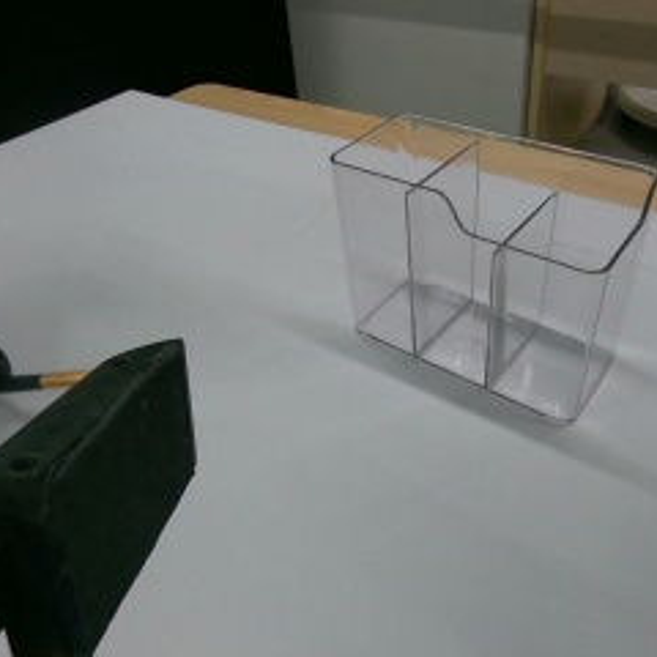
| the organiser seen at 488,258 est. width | 13.0 centimetres |
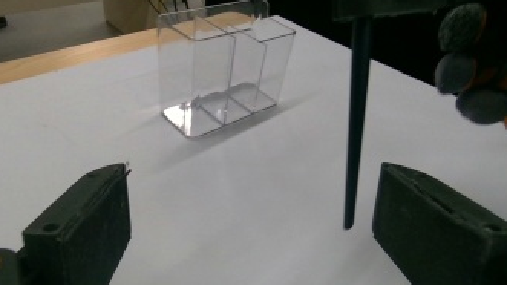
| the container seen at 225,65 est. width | 13.4 centimetres |
